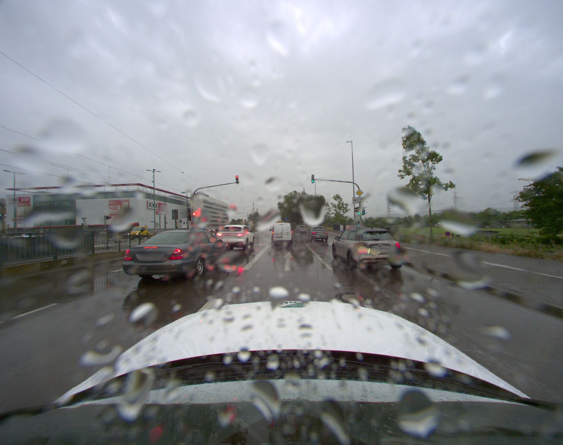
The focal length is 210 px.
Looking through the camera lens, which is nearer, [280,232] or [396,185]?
[280,232]

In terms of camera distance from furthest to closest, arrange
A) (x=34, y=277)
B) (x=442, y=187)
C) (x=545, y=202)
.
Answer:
1. (x=545, y=202)
2. (x=442, y=187)
3. (x=34, y=277)

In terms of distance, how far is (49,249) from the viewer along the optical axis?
7474 mm

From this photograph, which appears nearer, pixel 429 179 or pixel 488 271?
pixel 488 271

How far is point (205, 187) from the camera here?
71.2 ft

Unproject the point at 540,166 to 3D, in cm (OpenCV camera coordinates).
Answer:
(3420, -728, 2823)

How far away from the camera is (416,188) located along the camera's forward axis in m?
14.9

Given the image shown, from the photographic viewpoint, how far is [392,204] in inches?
799

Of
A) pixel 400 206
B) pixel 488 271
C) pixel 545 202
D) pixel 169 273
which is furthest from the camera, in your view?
pixel 545 202

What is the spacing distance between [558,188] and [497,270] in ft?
117

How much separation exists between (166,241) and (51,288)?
5.58 m

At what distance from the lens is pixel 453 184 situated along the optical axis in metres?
13.3

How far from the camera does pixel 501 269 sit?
6.07 meters

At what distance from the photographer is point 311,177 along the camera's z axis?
70.1 feet

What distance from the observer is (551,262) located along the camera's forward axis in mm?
6426

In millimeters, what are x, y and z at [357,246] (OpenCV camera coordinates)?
(2346, 805, 6830)

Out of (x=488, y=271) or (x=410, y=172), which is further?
(x=410, y=172)

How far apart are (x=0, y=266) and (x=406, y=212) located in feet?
79.3

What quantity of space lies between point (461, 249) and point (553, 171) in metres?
34.7

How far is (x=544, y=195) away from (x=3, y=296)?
4767 centimetres

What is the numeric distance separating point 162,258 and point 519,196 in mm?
42912

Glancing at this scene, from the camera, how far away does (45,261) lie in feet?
23.7

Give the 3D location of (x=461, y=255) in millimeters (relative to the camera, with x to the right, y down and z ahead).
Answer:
(7013, 1353, 8388)
